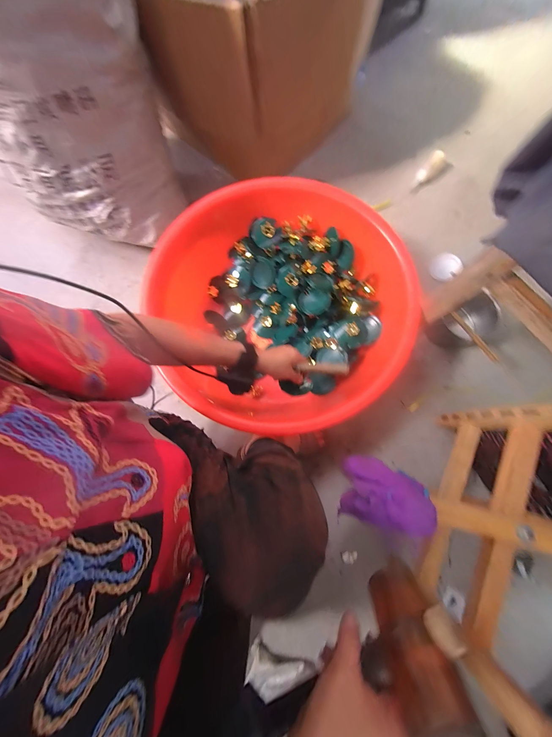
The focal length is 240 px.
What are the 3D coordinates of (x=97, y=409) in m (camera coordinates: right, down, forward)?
(-0.160, 0.037, 0.218)

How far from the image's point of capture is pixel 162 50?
0.521m

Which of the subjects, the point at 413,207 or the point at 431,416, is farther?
the point at 413,207

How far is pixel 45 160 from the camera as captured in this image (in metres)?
0.498

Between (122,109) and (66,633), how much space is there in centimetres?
81.1

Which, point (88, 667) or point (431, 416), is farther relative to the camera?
point (431, 416)

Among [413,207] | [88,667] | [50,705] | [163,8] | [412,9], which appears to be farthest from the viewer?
[412,9]

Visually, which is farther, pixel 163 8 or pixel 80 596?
pixel 163 8

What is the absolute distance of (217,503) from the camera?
0.246 metres

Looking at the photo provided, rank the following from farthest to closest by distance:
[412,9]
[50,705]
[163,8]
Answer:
[412,9] > [163,8] > [50,705]

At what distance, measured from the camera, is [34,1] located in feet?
1.129

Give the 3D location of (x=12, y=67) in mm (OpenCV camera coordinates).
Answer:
(-419, -479, 387)

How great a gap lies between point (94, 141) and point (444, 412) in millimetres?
998

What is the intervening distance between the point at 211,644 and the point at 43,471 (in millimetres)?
386

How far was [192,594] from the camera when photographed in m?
0.269

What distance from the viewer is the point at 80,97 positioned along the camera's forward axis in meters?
0.451

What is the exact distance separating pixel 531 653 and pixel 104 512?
88.5 cm

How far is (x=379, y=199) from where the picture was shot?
0.774 metres

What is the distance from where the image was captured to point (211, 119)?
2.243ft

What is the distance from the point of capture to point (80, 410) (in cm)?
20.4

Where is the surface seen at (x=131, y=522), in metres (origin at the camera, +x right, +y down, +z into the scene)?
(-0.120, 0.128, 0.202)

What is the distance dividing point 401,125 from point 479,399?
0.894 meters

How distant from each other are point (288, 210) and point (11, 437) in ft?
2.203
